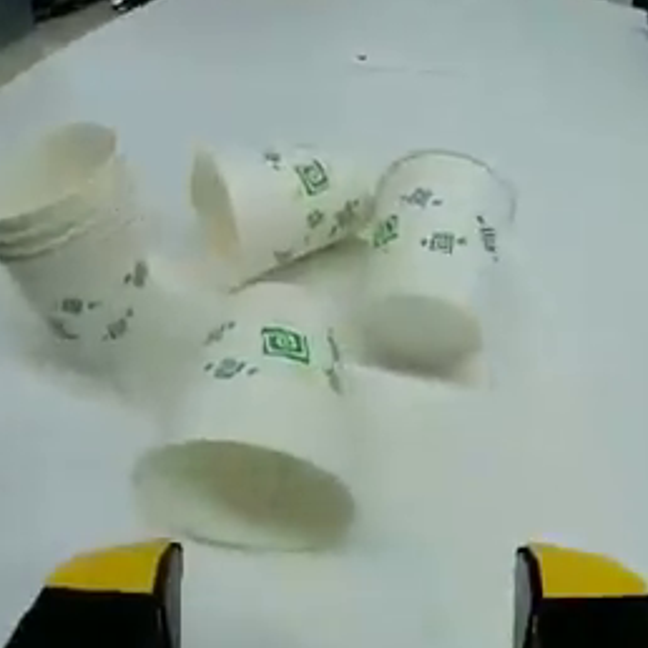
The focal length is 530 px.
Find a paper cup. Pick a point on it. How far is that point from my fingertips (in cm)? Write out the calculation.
Where the fingertips would meet: at (388, 509), depth ~ 12.8 cm
Paper cup: at (272, 207), depth ~ 25.0 cm
Forward = object depth - fingertip depth = 25.0 - 12.8 = 12.2 cm
Right of the fingertips ~ -4.6 cm
Down from the fingertips ~ -9.8 cm
Distance = sqrt(forward**2 + right**2 + down**2) = sqrt(12.2**2 + (-4.6)**2 + (-9.8)**2) = 16.3 cm
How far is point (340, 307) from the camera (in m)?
0.272
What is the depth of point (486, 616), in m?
0.159
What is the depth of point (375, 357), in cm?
24.8
